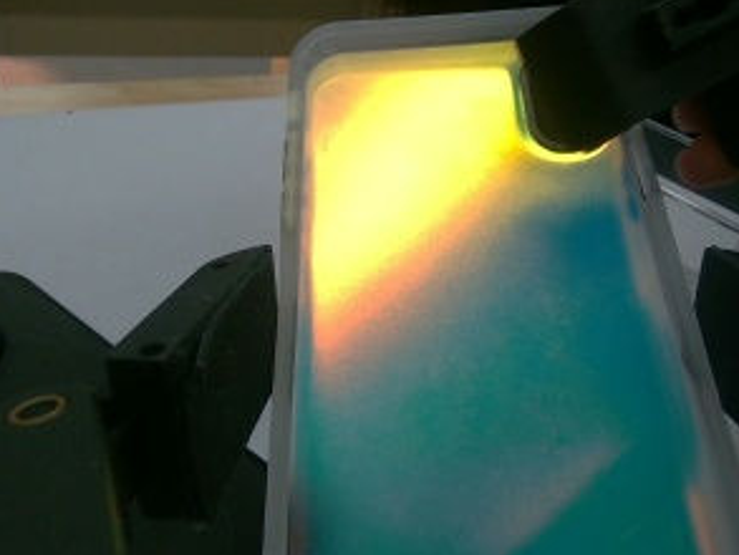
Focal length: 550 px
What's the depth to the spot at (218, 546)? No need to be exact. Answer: 15 centimeters
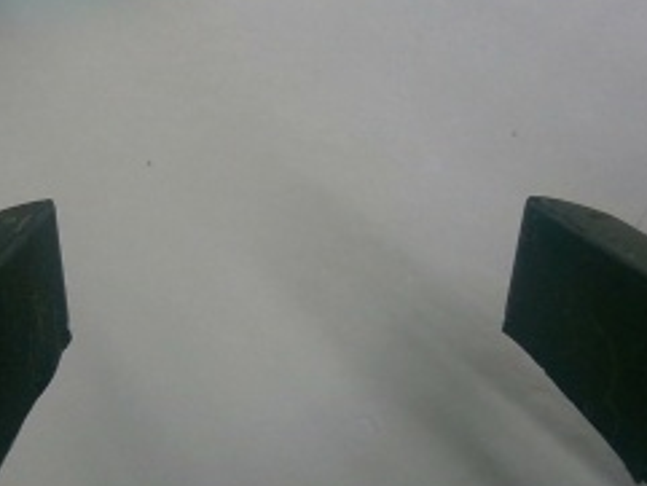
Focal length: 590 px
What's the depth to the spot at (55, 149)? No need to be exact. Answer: 20 centimeters
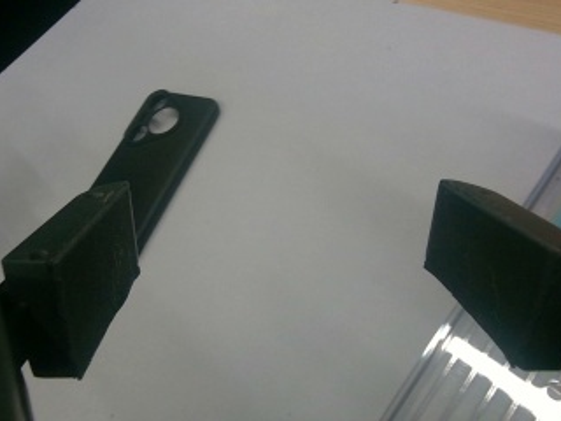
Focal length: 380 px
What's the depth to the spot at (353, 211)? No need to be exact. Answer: 25 centimeters
